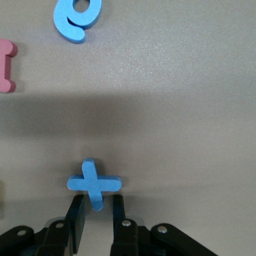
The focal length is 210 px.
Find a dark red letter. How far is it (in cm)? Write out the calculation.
Pixel: (0, 72)
Edge pixels: (0, 92), (1, 38)
Apparent size = sqrt((1 - 0)**2 + (92 - 38)**2) = 54 px
Real size ~ 3.2 cm
Depth = focal length * real size / apparent size = 210 * 3.2 / 54 = 12.4 cm
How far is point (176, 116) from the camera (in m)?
0.144
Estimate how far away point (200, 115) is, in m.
0.144
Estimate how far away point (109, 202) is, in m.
0.157
